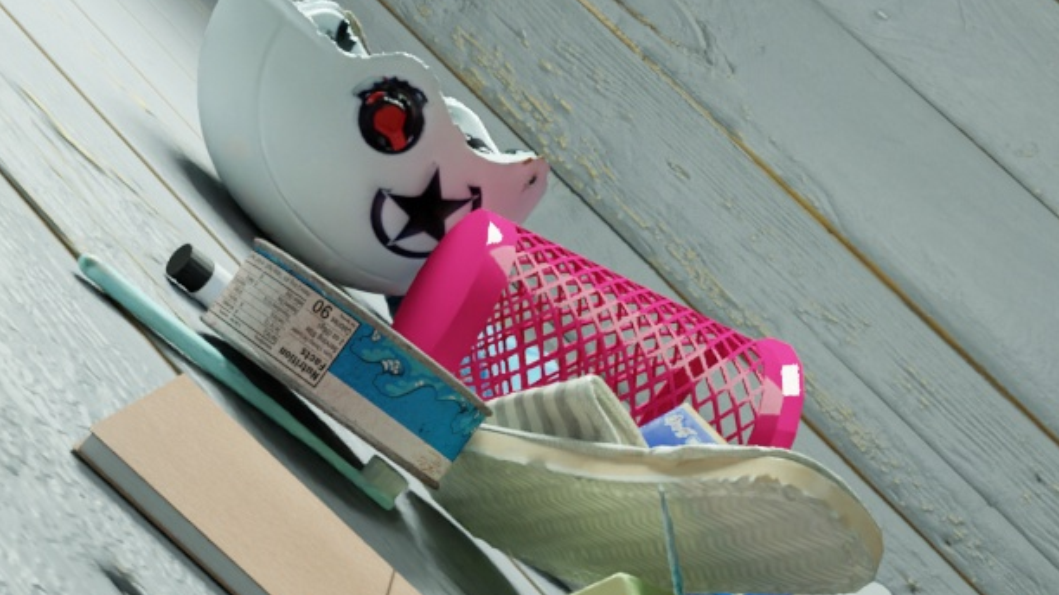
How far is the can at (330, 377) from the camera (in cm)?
70.8
